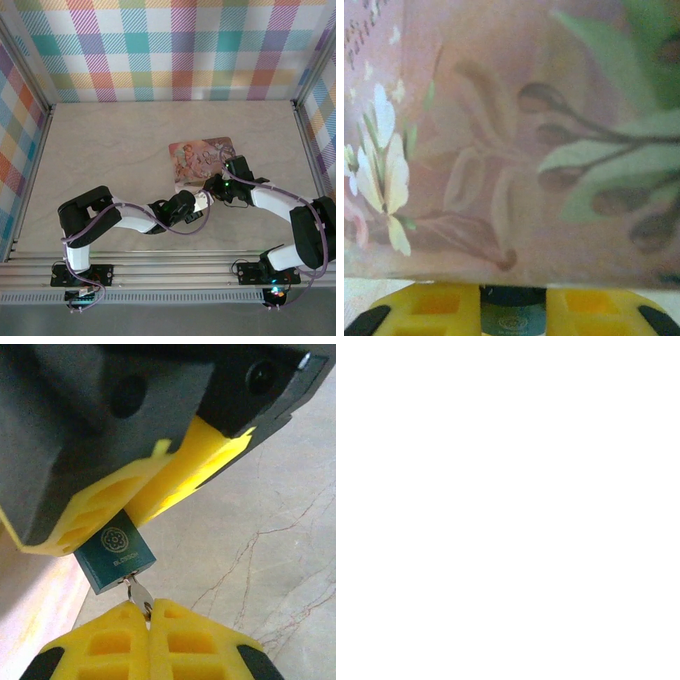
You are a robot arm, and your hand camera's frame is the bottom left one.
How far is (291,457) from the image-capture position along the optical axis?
14.6cm

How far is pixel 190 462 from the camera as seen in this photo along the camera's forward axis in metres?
0.07

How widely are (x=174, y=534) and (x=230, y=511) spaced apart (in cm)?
3.1

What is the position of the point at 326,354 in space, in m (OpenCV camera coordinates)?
(0.028, -0.028, 0.050)

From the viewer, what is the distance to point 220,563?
0.431 ft

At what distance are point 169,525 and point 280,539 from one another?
54 millimetres

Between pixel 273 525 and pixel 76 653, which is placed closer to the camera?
pixel 76 653

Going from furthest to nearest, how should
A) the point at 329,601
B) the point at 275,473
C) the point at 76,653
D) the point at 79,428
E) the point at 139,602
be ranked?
the point at 275,473
the point at 329,601
the point at 139,602
the point at 76,653
the point at 79,428

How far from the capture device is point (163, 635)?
0.225 feet

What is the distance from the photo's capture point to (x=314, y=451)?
144 millimetres

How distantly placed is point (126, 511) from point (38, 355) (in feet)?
0.21

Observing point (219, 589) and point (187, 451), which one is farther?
point (219, 589)

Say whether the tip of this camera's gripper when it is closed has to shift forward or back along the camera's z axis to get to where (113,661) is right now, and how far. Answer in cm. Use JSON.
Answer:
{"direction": "back", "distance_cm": 3.4}

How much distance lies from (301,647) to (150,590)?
0.07m

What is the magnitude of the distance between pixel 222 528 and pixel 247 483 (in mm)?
28

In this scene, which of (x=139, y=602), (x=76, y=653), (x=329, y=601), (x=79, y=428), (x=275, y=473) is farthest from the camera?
(x=275, y=473)

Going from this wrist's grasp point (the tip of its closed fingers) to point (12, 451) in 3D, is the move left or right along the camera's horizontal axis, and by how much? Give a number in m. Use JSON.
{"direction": "left", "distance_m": 0.017}

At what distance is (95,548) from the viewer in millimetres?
87

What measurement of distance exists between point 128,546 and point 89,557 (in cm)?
1.3

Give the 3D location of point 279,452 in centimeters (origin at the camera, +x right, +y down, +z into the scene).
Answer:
(5.9, -3.1, 14.9)

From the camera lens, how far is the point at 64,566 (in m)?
0.14

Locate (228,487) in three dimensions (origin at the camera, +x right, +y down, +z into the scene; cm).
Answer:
(3.2, -1.3, 14.9)

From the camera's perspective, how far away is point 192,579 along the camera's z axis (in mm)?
132

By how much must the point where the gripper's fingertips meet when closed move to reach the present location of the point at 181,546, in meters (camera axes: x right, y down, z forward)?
(0.013, -0.018, 0.049)

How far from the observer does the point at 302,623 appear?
0.367ft

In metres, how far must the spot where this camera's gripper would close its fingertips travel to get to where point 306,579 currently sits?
0.07

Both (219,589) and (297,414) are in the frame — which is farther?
(297,414)
